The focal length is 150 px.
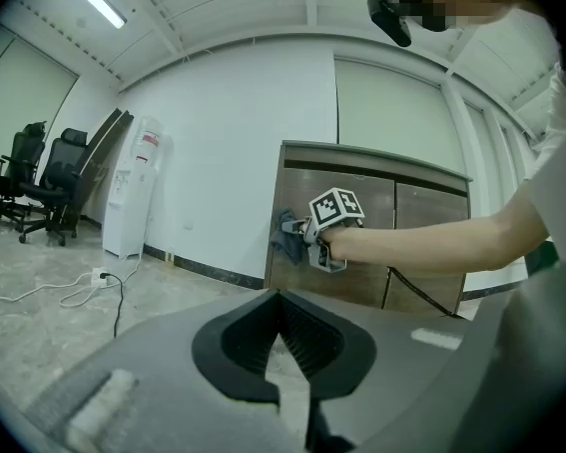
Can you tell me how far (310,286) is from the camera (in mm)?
423

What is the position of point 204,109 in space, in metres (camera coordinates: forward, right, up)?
(1.074, -0.735, 1.104)

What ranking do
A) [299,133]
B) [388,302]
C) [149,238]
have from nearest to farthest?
[388,302] → [299,133] → [149,238]

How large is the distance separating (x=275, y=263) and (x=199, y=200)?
3.045 ft

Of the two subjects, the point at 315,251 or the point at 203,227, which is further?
the point at 203,227

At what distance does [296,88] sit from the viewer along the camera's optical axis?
997 mm

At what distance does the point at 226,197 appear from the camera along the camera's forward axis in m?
1.023

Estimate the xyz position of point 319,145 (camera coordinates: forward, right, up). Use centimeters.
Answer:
(42.1, 11.6, 24.8)

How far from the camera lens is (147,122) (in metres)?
0.842

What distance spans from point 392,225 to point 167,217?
148.7cm

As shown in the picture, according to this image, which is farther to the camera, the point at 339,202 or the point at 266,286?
the point at 266,286

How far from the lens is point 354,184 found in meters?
0.418

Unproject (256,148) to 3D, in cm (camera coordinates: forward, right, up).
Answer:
(101.2, -19.5, 57.6)

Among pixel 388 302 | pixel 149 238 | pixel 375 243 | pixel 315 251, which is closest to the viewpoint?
pixel 375 243

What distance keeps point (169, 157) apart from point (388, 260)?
1.665 m

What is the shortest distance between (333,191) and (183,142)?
1462mm

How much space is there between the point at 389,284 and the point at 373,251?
25.3 centimetres

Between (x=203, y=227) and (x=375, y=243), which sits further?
(x=203, y=227)

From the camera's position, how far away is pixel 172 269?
976mm

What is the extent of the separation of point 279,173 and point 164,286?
908 millimetres

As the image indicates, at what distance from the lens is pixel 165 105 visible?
1138 mm

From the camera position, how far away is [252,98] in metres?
1.031

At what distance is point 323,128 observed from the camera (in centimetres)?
97.2
